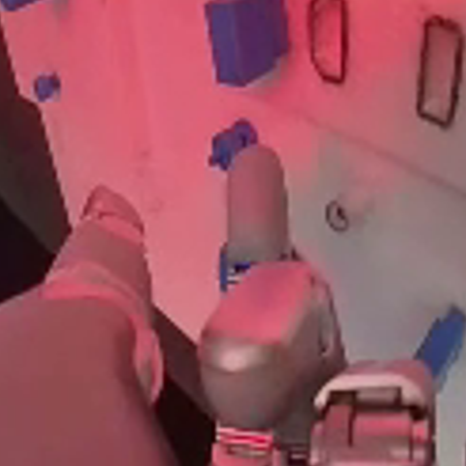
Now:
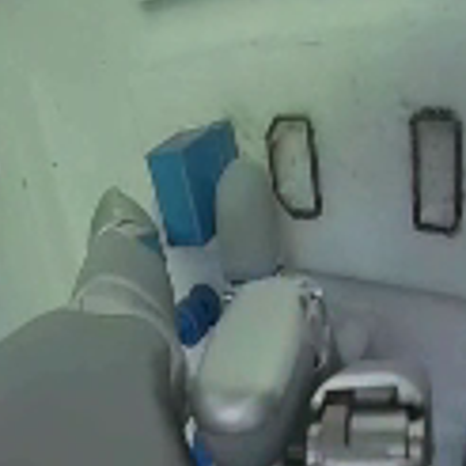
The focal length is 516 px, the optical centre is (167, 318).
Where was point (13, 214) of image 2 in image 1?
[89, 26]
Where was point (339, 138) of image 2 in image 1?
[366, 23]
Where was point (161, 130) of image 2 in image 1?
out of view
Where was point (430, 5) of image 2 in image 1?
out of view
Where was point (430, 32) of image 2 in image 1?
out of view
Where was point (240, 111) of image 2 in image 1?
out of view
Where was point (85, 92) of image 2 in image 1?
out of view
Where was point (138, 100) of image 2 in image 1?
out of view
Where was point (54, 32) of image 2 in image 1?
out of view
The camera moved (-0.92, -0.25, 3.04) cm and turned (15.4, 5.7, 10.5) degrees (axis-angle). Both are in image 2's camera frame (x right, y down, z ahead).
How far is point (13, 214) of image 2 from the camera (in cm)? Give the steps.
Same point in image 1: (89, 26)
Lens distortion: too large to triangulate
Depth ≈ 22.5 cm
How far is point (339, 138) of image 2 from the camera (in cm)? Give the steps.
Same point in image 1: (366, 23)
Lens distortion: too large to triangulate
Depth ≈ 11.9 cm
